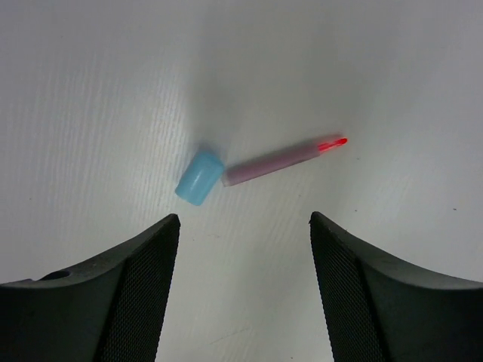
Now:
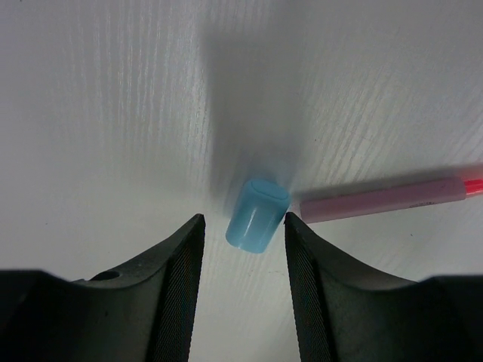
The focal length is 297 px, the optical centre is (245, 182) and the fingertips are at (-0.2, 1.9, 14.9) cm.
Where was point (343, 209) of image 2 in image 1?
[255, 169]
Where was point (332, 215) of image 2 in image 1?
[246, 176]
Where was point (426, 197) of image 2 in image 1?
[298, 156]
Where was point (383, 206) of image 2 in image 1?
[278, 164]
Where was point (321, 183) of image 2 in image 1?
[242, 153]
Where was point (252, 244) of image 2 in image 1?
[195, 196]
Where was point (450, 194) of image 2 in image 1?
[311, 152]
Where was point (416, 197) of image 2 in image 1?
[293, 157]
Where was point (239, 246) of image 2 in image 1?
[186, 199]
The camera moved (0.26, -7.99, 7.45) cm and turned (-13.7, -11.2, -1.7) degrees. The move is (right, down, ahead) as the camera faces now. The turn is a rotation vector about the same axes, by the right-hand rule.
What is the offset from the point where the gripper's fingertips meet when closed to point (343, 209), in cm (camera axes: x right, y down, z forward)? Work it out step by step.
Same point in image 1: (255, 169)
Lens distortion: small
With the camera's turn undone = (255, 169) rotated by (13.7, 11.2, 1.7) degrees = (318, 95)
Parallax in y = 95 - 209 = -114 px
Pixels from centre = 95 - 182 = -87 px
Depth = (focal length · move down - pixels from centre · move ahead) / parallax = (297 · (-7.99) - (-87) · 7.45) / (-114) = (-2373.03 - (-648.15)) / (-114) = -1724.88 / (-114) = 15.1 cm
Right of the camera = (x - centre x) · depth / focal length = (343 - 245) · 15.1 / 297 = 5.0 cm
Down from the camera = (y - centre y) · depth / focal length = (209 - 182) · 15.1 / 297 = 1.4 cm
Offset = (right, down, depth) - fingertips = (5.0, 1.4, 15.1) - (-0.2, 1.9, 14.9) = (5.2, -0.5, 0.2) cm
Would closing now pinch that exact spot? no
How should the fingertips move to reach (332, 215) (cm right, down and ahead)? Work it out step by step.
Same point in image 1: (246, 176)
Lens distortion: small
With the camera's turn undone = (246, 176) rotated by (13.7, 11.2, 1.7) degrees = (307, 103)
Parallax in y = 103 - 215 = -112 px
Pixels from centre = 103 - 182 = -79 px
Depth = (focal length · move down - pixels from centre · move ahead) / parallax = (297 · (-7.99) - (-79) · 7.45) / (-112) = (-2373.03 - (-588.55)) / (-112) = -1784.48 / (-112) = 15.9 cm
Right of the camera = (x - centre x) · depth / focal length = (332 - 245) · 15.9 / 297 = 4.7 cm
Down from the camera = (y - centre y) · depth / focal length = (215 - 182) · 15.9 / 297 = 1.8 cm
Offset = (right, down, depth) - fingertips = (4.7, 1.8, 15.9) - (-0.2, 1.9, 14.9) = (4.9, -0.1, 1.0) cm
Would closing now pinch that exact spot? maybe
